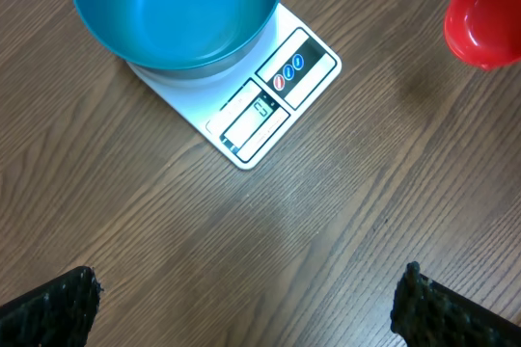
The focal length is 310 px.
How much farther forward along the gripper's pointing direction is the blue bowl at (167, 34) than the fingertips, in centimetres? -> 26.0 centimetres
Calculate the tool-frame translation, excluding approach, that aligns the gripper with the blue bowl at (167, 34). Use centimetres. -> Left 8.1 centimetres, up 6.1 centimetres
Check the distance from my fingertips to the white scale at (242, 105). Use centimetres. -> 23.8 centimetres
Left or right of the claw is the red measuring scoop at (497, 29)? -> Right
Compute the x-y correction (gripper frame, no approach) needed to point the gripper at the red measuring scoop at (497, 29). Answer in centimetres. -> Right 17.6 centimetres, up 6.8 centimetres
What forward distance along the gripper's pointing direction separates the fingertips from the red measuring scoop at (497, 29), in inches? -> 6.8 inches
